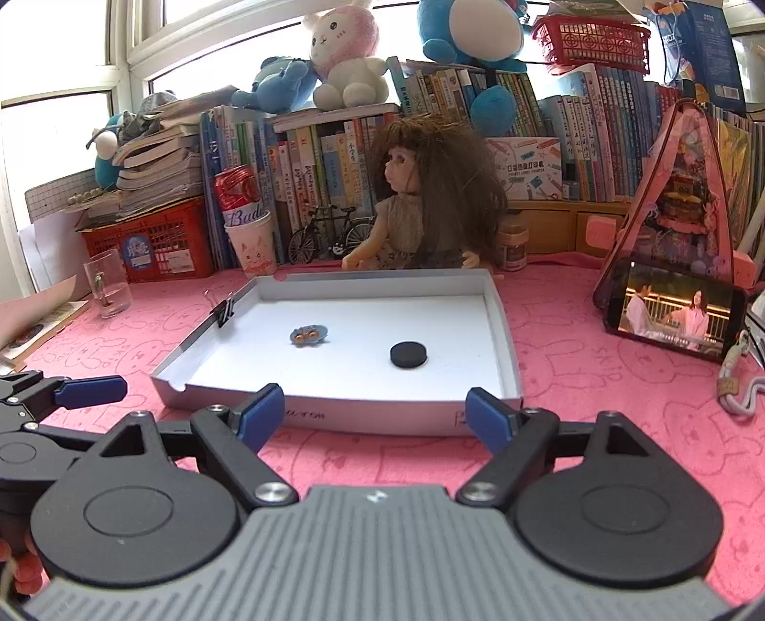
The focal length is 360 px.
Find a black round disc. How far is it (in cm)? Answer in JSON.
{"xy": [407, 354], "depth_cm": 31.6}
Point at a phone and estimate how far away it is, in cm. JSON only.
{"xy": [660, 305], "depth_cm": 27.9}
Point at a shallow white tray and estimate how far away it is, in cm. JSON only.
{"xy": [338, 384], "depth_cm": 29.8}
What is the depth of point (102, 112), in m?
0.650
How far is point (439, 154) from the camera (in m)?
0.384
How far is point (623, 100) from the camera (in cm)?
40.9
